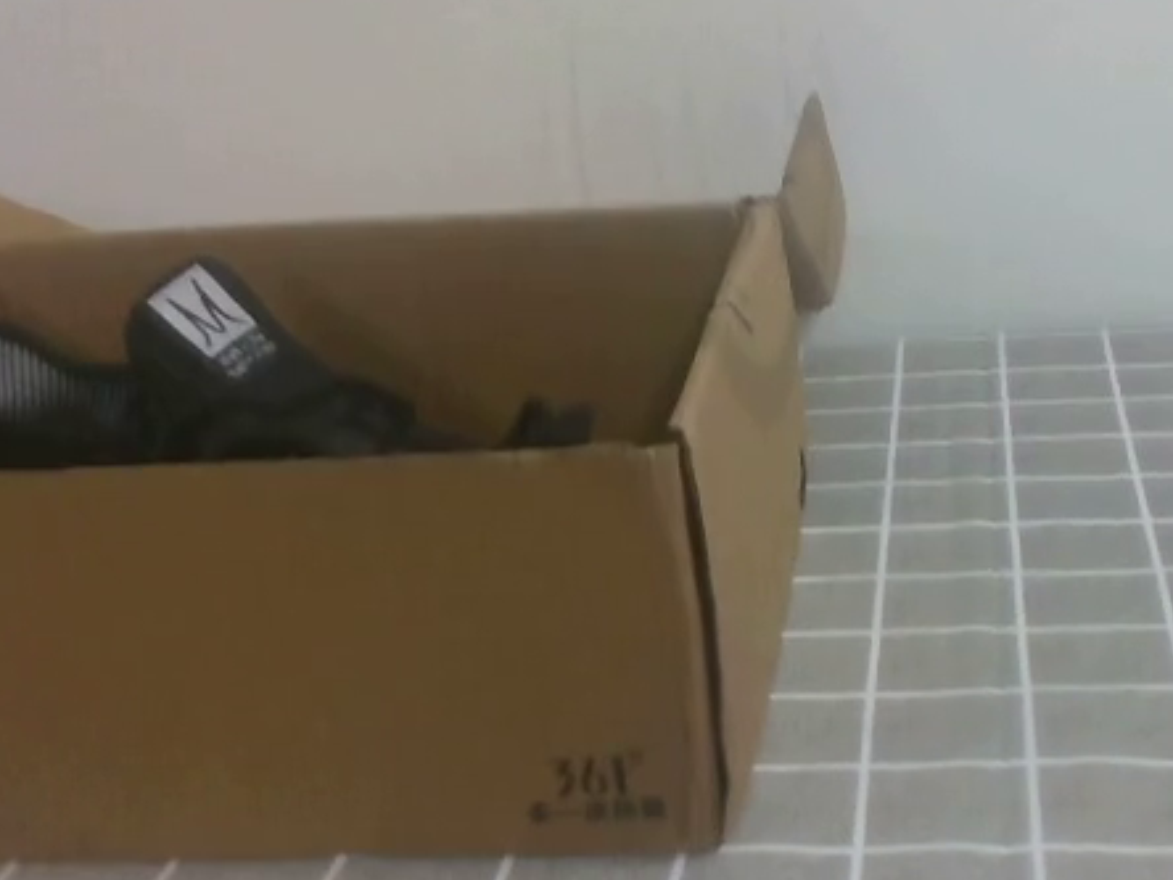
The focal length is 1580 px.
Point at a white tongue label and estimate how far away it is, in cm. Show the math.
Pixel: (191, 302)
Endpoints: (172, 281), (231, 344)
Apparent size = sqrt((231 - 172)**2 + (344 - 281)**2) = 86 px
Real size ~ 2.8 cm
Distance = focal length * real size / apparent size = 1580 * 2.8 / 86 = 51.4 cm
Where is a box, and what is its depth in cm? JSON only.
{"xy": [479, 651], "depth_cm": 40.7}
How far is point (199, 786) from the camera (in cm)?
44.0
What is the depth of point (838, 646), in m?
0.53
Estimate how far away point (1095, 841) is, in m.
0.42
